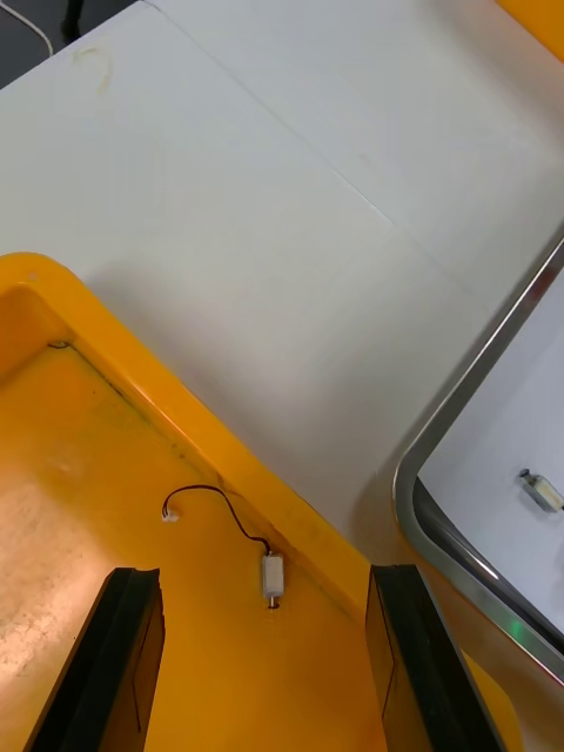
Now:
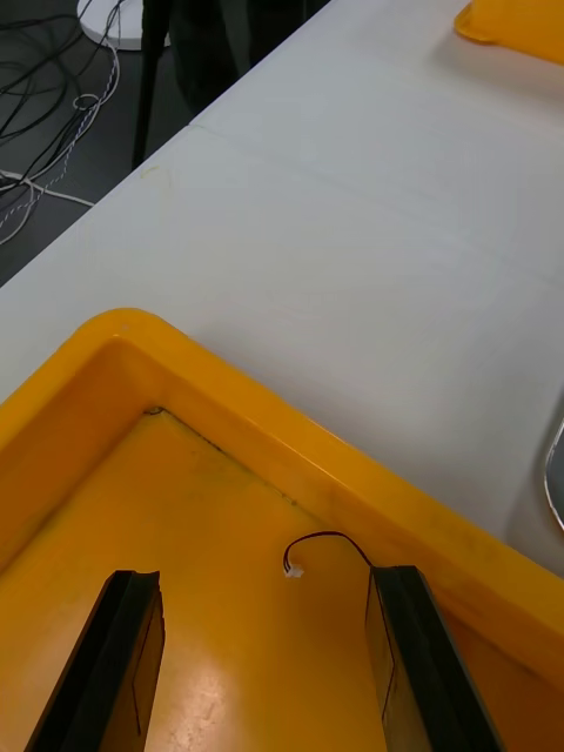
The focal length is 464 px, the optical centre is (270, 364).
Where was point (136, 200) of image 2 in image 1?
[68, 88]
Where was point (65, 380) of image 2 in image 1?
out of view
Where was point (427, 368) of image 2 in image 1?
[330, 348]
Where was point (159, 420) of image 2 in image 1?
[64, 354]
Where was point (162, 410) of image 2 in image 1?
[68, 345]
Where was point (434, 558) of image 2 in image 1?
[283, 539]
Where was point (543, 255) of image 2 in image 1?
[464, 257]
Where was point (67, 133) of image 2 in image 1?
out of view
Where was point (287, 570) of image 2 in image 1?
[164, 515]
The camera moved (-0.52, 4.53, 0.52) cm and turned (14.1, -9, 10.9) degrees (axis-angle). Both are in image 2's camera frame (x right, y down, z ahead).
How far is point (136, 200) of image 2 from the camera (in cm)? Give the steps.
In image 1: (68, 88)
Lens distortion: small
With the camera's turn undone = (68, 88) rotated by (-14.1, 9, -10.9) degrees = (133, 264)
Shift in y = 264 - 200 = 64 px
Pixels from centre = 264 - 364 = -100 px
Depth = (focal length · move down - pixels from centre · move ahead) / shift = (464 · 4.53 - (-100) · 0.52) / 64 = (2101.92 - (-52)) / 64 = 2153.92 / 64 = 33.7 cm
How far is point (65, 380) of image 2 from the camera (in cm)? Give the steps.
In image 1: out of view, so can't triangulate
Depth by eye ≈ 19.4 cm
